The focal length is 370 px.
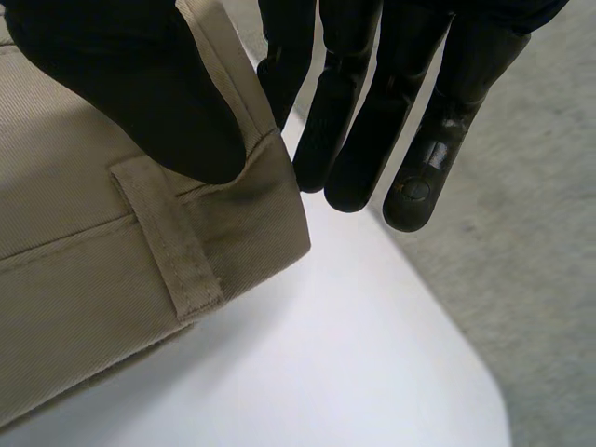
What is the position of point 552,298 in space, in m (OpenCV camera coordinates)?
(0.373, 0.113, 0.526)

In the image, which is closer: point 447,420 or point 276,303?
point 276,303

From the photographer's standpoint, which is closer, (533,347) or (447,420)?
(447,420)

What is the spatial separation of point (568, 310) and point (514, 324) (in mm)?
73

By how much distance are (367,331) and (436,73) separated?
0.390m

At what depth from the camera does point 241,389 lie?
0.211 meters

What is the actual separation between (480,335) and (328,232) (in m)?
0.341

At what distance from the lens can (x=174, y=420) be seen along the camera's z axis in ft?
0.573

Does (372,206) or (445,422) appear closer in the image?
(445,422)

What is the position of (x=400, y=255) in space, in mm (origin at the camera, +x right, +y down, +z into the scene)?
(171, 57, 590)

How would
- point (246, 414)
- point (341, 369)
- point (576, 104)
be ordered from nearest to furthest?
1. point (246, 414)
2. point (341, 369)
3. point (576, 104)

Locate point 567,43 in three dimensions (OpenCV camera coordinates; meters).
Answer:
(0.347, -0.225, 0.462)

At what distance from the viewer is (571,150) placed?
48.2 centimetres

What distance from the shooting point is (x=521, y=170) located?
511 mm

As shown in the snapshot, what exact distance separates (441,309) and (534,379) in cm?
16.8

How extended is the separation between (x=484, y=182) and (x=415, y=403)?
0.335 metres

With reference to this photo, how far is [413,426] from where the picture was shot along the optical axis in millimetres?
329

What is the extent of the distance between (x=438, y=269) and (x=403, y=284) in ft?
0.336

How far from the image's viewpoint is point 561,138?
1.589 ft

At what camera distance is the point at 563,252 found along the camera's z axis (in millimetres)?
509

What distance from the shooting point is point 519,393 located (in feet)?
1.879

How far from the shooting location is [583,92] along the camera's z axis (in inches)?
18.30

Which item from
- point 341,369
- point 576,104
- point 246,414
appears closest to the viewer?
point 246,414
